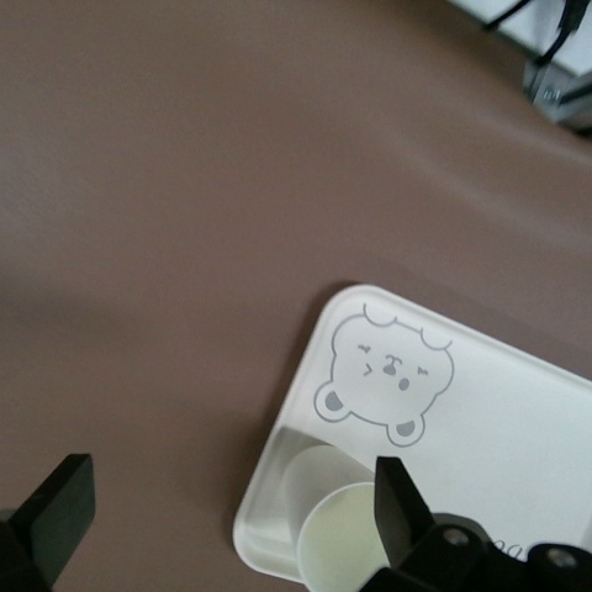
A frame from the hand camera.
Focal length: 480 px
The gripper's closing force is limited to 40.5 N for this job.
My fingers need to get to the cup @ (x=341, y=542). Left or right, up or down, forward or back, by how much each?
=> right: 5.3cm; down: 8.1cm; forward: 9.6cm
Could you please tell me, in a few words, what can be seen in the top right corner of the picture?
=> A metal part with black cables
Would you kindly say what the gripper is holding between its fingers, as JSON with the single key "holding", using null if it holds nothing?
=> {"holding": null}
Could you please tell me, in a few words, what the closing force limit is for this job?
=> 40.5 N
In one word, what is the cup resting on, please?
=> Tray
In the photo, does the tray @ (x=519, y=421) appear to the left of the hand? Yes or no?
=> no
